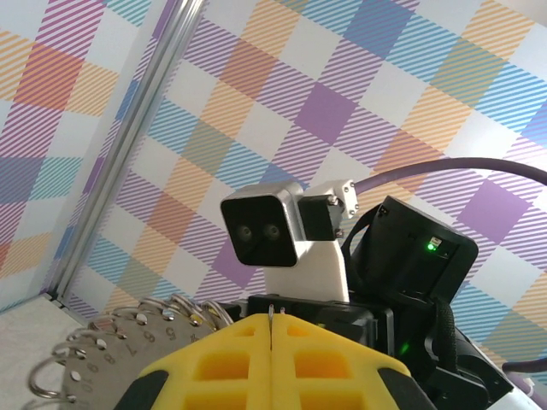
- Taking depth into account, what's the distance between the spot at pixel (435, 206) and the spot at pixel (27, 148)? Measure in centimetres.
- approx 70.0 cm
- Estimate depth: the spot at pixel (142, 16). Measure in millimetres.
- It's 581 mm away.
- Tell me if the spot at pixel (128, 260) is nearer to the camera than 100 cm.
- yes
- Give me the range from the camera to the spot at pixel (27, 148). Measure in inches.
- Estimated at 20.6 in.
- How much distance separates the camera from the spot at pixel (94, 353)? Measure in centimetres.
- Around 11.1 cm.
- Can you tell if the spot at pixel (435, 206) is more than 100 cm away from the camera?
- no
